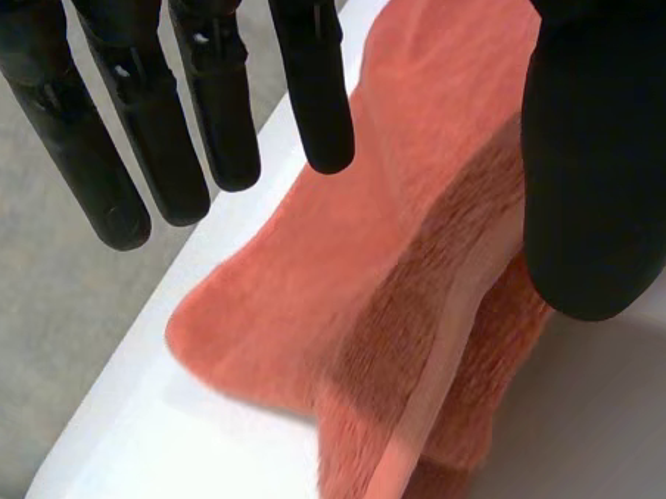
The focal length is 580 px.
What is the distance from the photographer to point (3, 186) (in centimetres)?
59.4

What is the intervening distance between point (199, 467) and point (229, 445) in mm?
29

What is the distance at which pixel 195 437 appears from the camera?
1.182 ft

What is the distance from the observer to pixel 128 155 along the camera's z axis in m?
0.640

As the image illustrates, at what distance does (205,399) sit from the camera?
0.383 metres

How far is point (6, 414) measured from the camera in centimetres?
62.4

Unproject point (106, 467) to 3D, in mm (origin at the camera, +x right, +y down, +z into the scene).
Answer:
(-188, 181, 459)

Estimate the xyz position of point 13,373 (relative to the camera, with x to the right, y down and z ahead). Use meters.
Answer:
(-0.359, 0.139, 0.623)

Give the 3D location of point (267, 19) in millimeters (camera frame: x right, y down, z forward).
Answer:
(-76, -264, 682)

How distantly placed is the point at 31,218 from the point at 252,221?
0.855ft

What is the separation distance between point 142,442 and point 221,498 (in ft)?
0.523

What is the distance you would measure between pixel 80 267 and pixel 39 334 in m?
0.090

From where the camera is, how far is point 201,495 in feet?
1.028

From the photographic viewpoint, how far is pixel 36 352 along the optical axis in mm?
629

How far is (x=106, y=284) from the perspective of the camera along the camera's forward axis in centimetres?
65.1

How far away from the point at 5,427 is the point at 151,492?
0.366m

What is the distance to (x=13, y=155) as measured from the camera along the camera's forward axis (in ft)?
1.949

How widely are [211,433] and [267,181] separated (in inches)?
11.33
